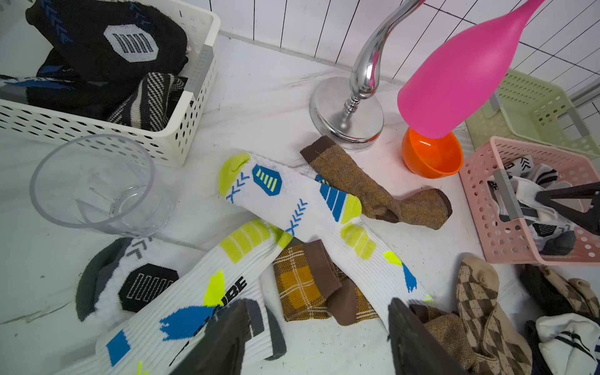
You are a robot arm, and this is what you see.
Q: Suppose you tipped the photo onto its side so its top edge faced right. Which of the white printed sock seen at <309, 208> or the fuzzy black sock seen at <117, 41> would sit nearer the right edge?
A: the fuzzy black sock
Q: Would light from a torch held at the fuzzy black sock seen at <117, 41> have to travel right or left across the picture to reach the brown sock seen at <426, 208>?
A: right
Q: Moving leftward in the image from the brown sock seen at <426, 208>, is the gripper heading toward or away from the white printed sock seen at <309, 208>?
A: toward
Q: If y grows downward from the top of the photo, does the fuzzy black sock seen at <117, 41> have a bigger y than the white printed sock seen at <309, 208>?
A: no
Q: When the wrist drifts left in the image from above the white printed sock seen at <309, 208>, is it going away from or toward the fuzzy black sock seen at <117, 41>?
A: toward
